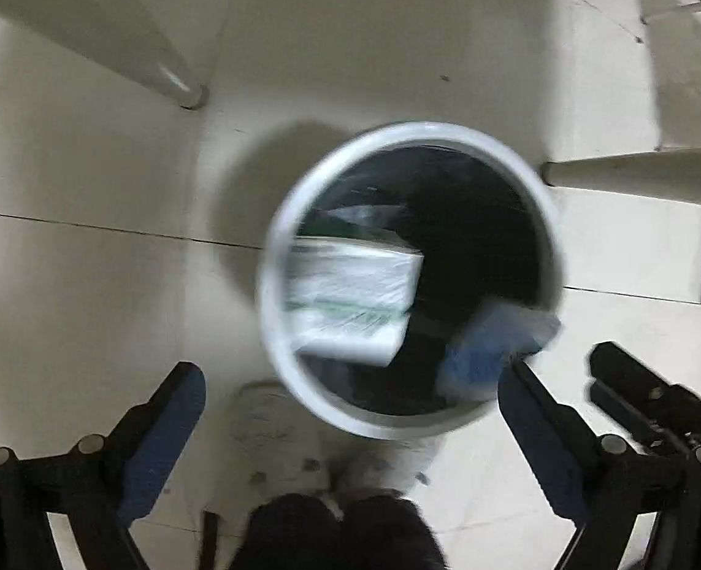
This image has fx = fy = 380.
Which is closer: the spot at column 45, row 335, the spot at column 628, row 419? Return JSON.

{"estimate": "spot at column 628, row 419"}

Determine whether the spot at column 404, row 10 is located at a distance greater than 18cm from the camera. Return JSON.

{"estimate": true}

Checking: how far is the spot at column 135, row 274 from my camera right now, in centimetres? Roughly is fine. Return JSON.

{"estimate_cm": 48}

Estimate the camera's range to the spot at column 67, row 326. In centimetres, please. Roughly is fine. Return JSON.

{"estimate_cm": 48}

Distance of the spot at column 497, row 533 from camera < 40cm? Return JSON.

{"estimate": false}

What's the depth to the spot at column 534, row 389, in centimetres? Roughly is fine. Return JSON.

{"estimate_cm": 10}

